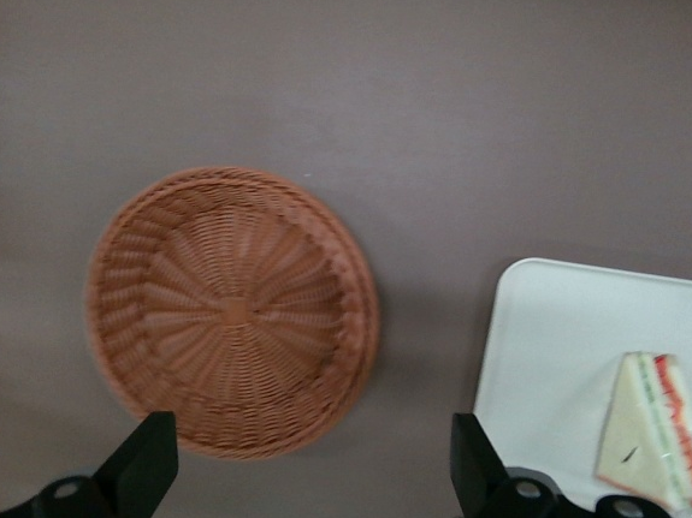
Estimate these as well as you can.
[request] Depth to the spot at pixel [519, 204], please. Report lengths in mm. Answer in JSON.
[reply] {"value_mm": 466}
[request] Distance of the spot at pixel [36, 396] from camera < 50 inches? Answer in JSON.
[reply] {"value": true}
